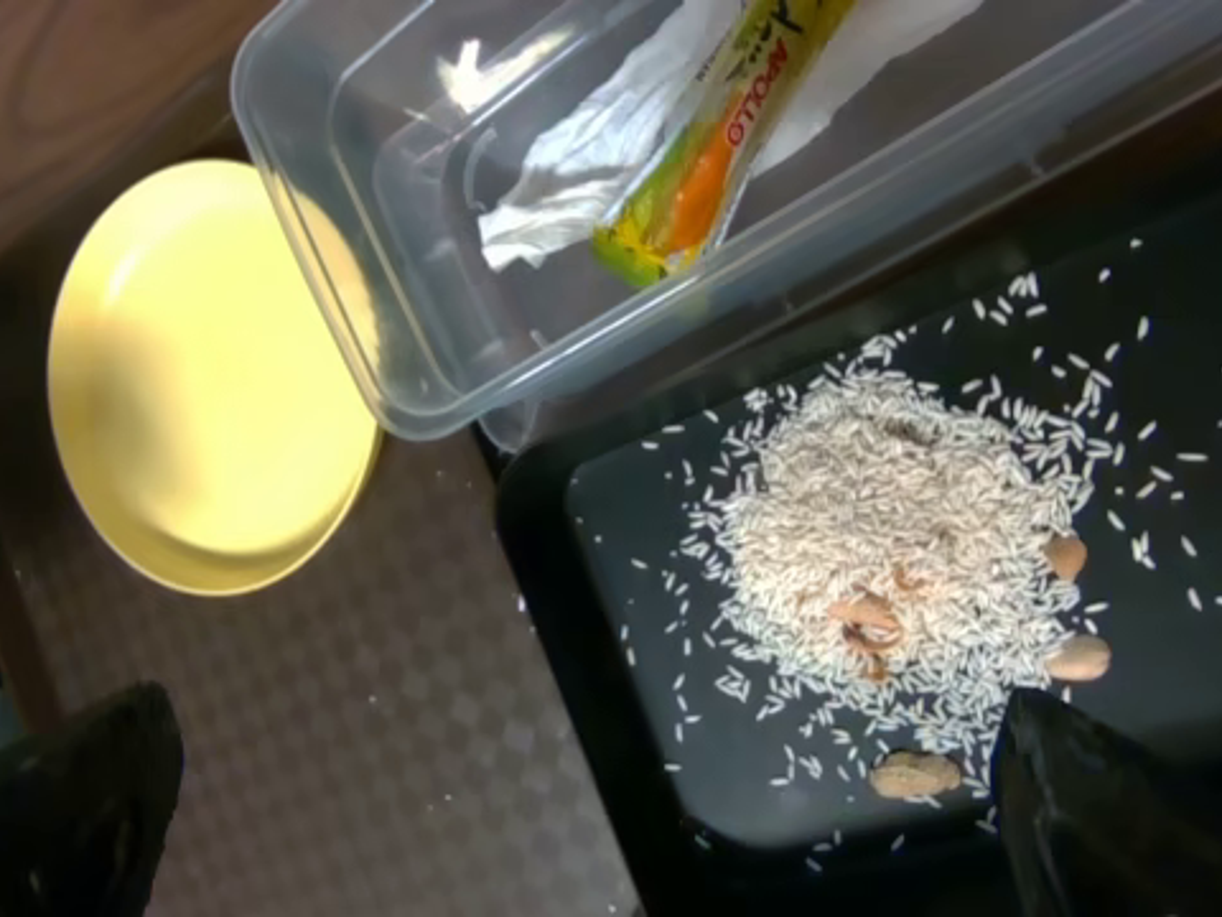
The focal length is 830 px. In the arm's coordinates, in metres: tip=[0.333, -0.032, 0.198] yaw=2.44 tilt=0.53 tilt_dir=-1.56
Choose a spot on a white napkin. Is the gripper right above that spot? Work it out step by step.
White napkin: pixel (591, 151)
Where the gripper would land: (790, 537)
Error right in the picture ≈ -0.066 m
Error up in the picture ≈ 0.132 m
Picture right, in the arm's axes = (cos(yaw), sin(yaw)) = (cos(2.44), sin(2.44)) = (-0.764, 0.645)
Picture up, in the arm's axes = (-sin(yaw), cos(yaw)) = (-0.645, -0.764)
Move = error right × picture right + error up × picture up = -0.066 × (-0.764, 0.645) + 0.132 × (-0.645, -0.764) = (-0.035, -0.143) m
Target = tip + move = (0.333, -0.032) + (-0.035, -0.143) = (0.298, -0.175) m
Distance to move = √((-0.035)² + (-0.143)²) = 0.147 m
Lined up (within 0.02 m)? 0.147 ≥ 0.02, so no
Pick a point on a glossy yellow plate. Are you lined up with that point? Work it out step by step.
Glossy yellow plate: pixel (212, 421)
Where the gripper would land: (790, 537)
Error right in the picture ≈ -0.254 m
Error up in the picture ≈ 0.039 m
Picture right, in the arm's axes = (cos(yaw), sin(yaw)) = (cos(2.44), sin(2.44)) = (-0.764, 0.645)
Picture up, in the arm's axes = (-sin(yaw), cos(yaw)) = (-0.645, -0.764)
Move = error right × picture right + error up × picture up = -0.254 × (-0.764, 0.645) + 0.039 × (-0.645, -0.764) = (0.169, -0.194) m
Target = tip + move = (0.333, -0.032) + (0.169, -0.194) = (0.502, -0.226) m
Distance to move = √(0.169² + (-0.194)²) = 0.257 m
Lined up (within 0.02 m)? 0.257 ≥ 0.02, so no
